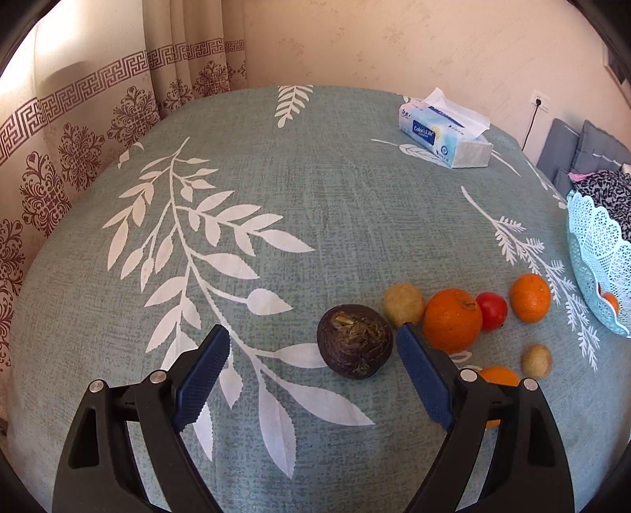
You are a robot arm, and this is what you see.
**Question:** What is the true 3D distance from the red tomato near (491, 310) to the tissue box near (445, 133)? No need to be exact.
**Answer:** 0.23 m

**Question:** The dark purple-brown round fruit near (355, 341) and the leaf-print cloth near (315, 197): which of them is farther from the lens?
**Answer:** the leaf-print cloth

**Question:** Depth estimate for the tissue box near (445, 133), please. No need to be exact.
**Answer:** 0.24 m

